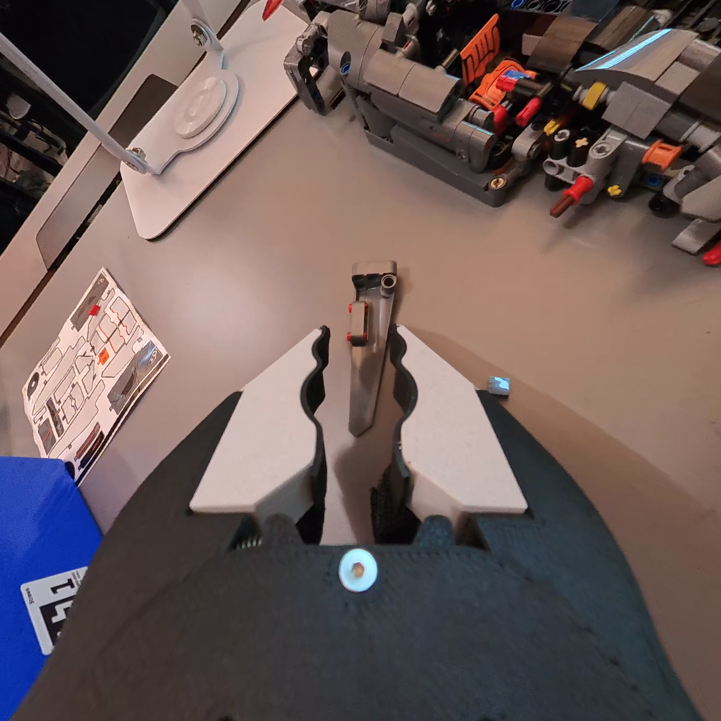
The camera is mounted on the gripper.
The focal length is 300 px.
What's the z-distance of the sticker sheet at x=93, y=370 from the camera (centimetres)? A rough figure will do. 26 centimetres.
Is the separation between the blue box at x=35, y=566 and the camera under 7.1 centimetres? No.
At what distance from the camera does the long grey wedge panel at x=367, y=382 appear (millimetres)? 150 millimetres.
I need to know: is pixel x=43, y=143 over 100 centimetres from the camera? Yes.
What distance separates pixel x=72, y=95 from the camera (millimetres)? 822 millimetres.
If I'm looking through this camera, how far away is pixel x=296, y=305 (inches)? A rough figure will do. 7 inches.
